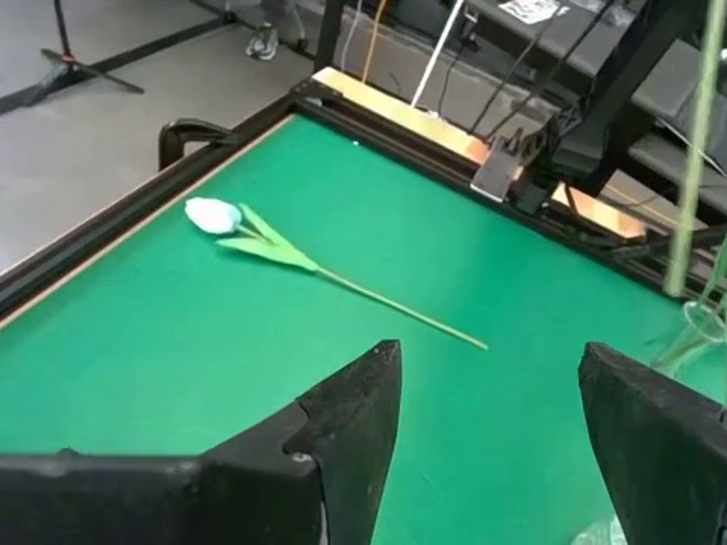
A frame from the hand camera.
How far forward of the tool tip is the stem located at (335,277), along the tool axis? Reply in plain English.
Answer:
The forward offset of the stem located at (335,277) from the gripper's fingertips along the approach axis is 389 mm.
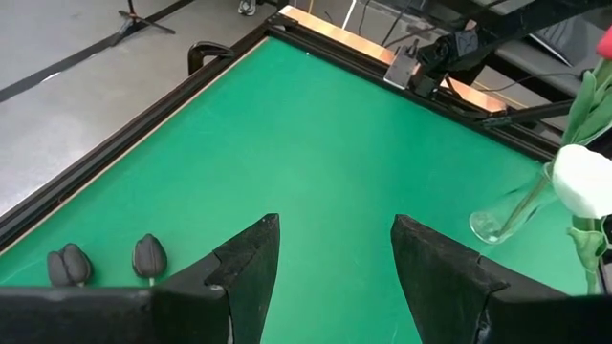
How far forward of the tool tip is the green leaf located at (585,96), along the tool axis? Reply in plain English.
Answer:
The forward offset of the green leaf located at (585,96) from the gripper's fingertips along the approach axis is 222 mm.
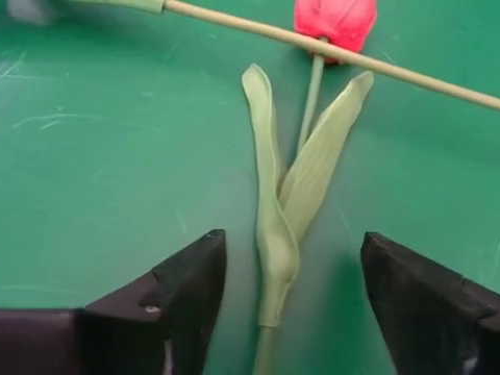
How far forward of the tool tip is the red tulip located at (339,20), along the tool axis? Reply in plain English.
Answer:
The forward offset of the red tulip located at (339,20) from the gripper's fingertips along the approach axis is 51 mm.
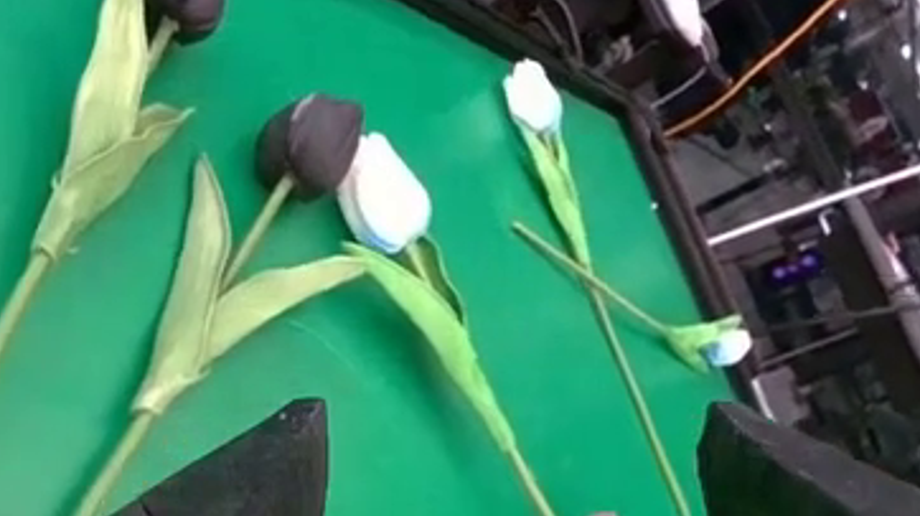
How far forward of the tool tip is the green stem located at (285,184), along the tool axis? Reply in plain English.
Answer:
The forward offset of the green stem located at (285,184) from the gripper's fingertips along the approach axis is 194 mm.
